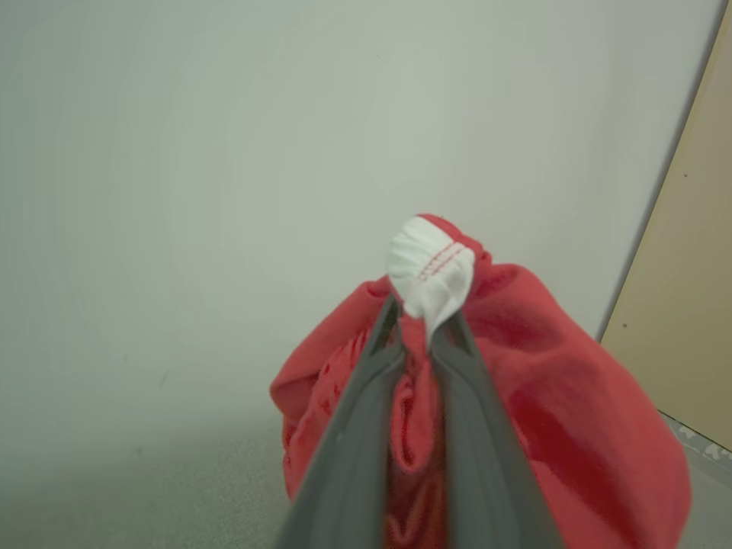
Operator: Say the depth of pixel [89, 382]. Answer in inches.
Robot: about 16.1 in
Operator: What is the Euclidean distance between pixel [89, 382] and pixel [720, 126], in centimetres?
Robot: about 118.8 cm
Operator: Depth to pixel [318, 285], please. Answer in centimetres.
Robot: about 52.7 cm
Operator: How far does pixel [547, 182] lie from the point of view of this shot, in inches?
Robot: about 26.7 in
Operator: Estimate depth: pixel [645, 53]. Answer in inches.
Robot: about 27.9 in
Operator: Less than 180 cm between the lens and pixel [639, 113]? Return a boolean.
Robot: true
